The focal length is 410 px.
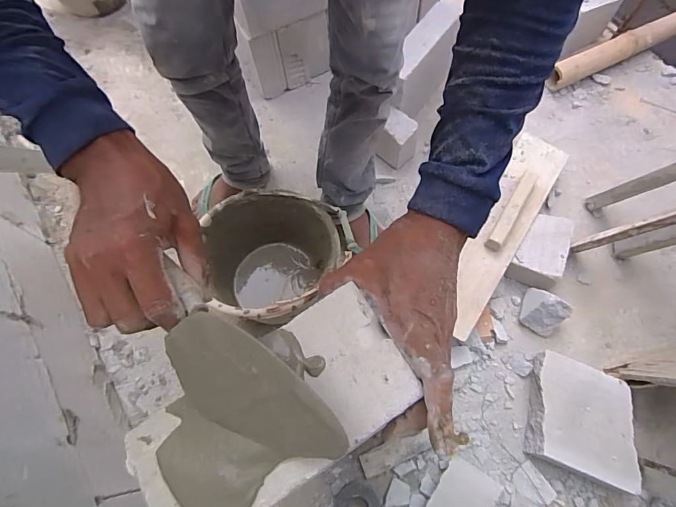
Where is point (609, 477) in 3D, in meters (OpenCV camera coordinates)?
(0.482, 0.398, 0.684)

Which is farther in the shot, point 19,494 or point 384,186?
point 384,186

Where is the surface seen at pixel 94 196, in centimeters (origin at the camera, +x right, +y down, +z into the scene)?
(-17.5, -4.1, 32.0)

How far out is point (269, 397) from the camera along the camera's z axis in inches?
10.13

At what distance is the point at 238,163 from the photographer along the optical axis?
3.030ft

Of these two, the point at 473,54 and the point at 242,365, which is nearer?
the point at 242,365

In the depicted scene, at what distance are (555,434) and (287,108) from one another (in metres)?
1.02

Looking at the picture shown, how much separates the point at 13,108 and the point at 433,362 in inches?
14.38

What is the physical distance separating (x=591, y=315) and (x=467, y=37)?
81.1 cm

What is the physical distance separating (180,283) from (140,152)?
0.357 ft

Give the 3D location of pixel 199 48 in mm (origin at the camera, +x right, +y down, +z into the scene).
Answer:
(-201, -302, 635)

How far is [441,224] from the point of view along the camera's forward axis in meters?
0.31

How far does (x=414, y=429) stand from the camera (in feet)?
0.95

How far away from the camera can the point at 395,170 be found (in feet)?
3.48

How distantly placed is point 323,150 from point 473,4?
0.52 meters

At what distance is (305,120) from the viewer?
3.881 ft

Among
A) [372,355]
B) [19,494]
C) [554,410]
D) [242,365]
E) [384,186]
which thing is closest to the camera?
[242,365]

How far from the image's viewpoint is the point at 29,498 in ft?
1.75

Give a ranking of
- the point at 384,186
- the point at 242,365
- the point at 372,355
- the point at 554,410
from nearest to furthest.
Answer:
the point at 242,365, the point at 372,355, the point at 554,410, the point at 384,186

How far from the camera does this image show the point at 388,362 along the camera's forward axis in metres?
0.29

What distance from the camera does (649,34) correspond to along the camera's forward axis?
3.714 ft

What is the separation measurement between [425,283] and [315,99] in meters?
1.01
